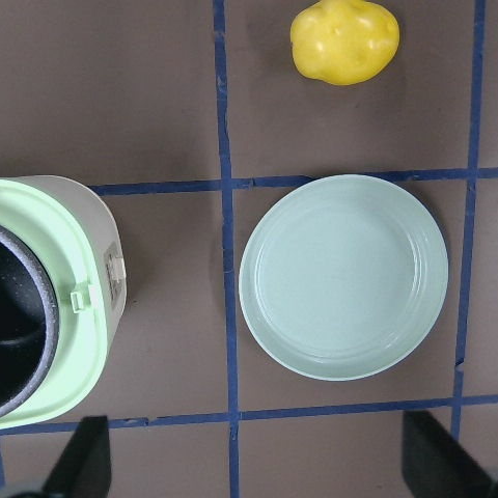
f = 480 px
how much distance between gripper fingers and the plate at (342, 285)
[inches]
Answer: 12.9
